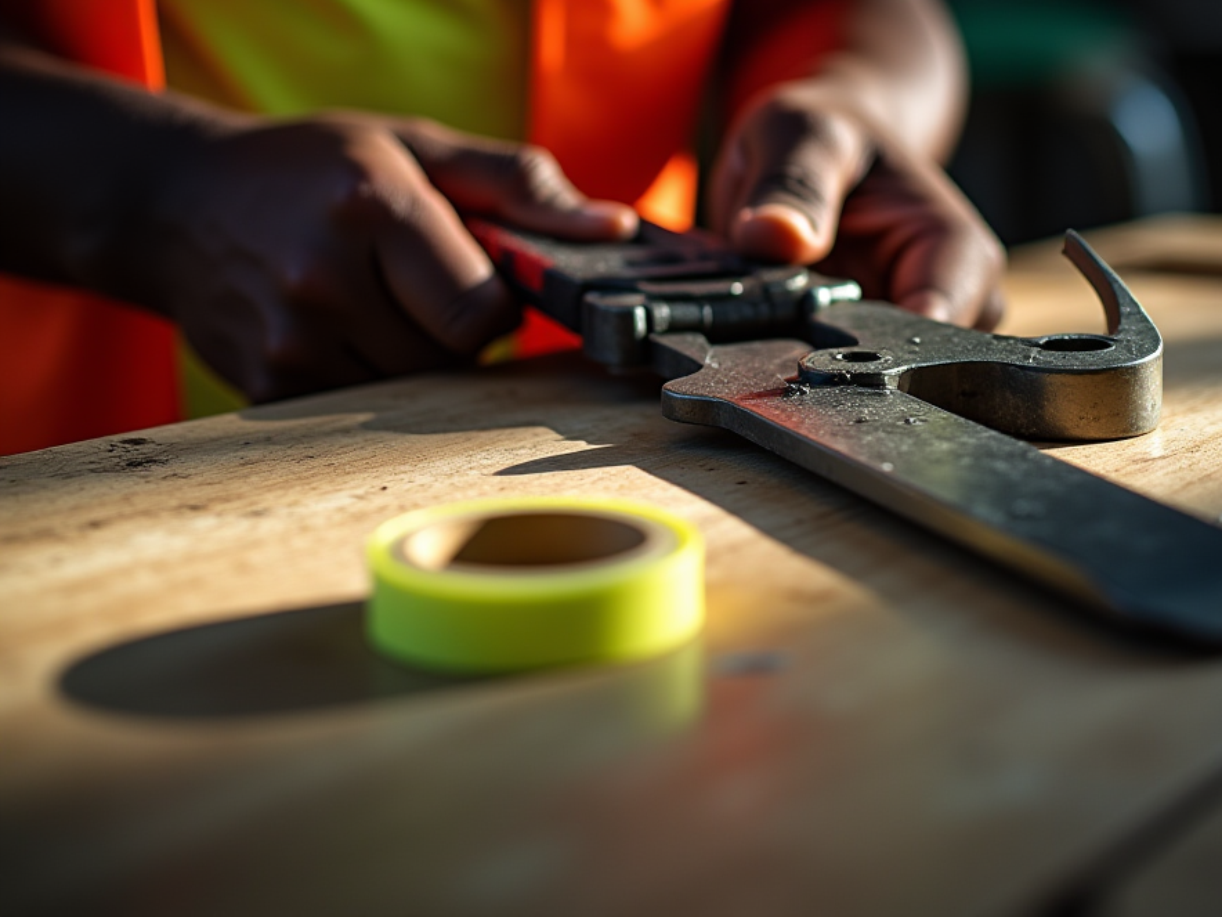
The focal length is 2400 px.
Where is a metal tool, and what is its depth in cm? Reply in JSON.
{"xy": [924, 419], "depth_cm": 69.7}
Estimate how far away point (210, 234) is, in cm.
88.7
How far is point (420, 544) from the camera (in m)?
0.61
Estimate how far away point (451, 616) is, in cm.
58.4
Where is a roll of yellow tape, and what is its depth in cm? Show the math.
Location: (534, 582)
Endpoints: (372, 591), (701, 577)
Span in pixels = sqrt((701 - 372)**2 + (591 - 577)**2) = 329 px
Physical span ~ 8.1 cm
Distance = focal length * physical span / span in pixels = 2400 * 8.1 / 329 = 59.1 cm
